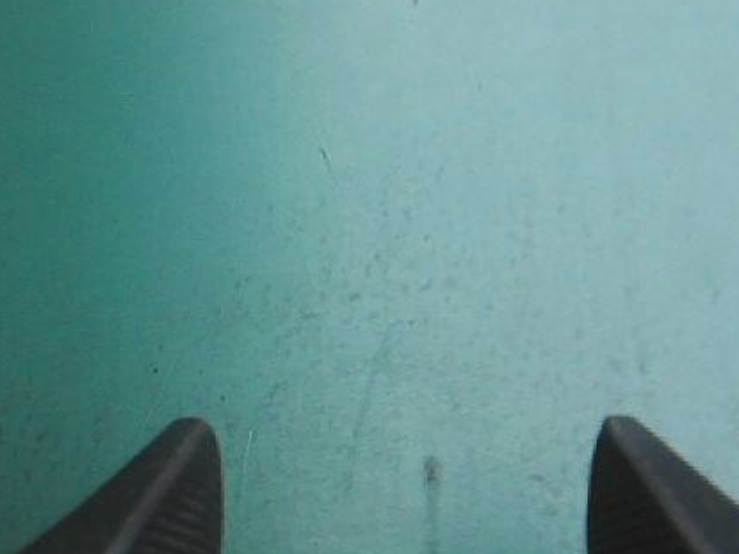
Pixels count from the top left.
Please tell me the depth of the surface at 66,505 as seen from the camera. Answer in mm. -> 354 millimetres
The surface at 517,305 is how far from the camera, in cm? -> 35.6 centimetres
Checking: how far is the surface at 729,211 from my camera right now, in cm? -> 35.7 centimetres
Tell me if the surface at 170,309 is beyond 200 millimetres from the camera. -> yes
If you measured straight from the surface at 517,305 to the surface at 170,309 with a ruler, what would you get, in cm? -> 14.6 centimetres
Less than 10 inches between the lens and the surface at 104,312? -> no
